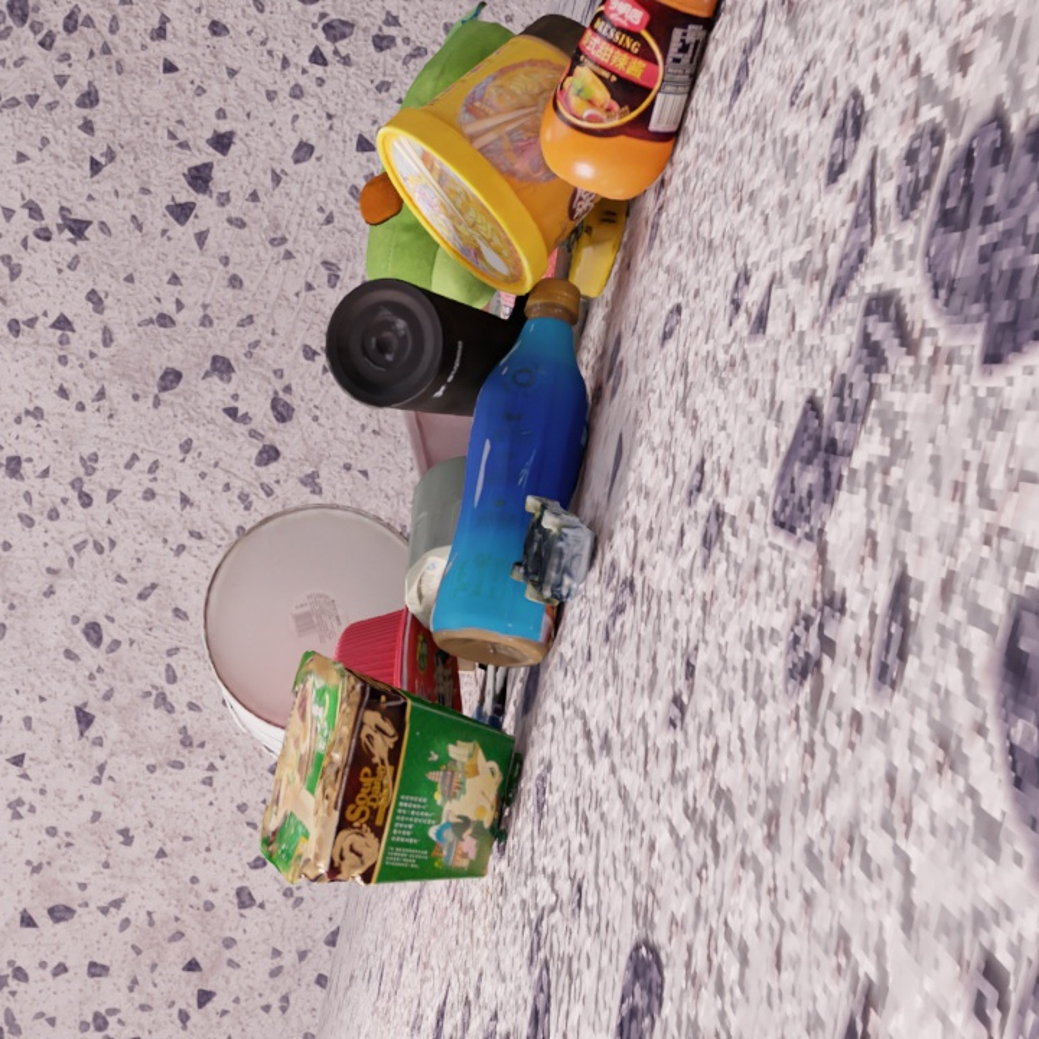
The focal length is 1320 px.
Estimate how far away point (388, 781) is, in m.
0.675
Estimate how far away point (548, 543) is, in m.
0.609
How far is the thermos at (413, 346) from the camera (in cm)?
79.7
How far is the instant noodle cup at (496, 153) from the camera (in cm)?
73.3
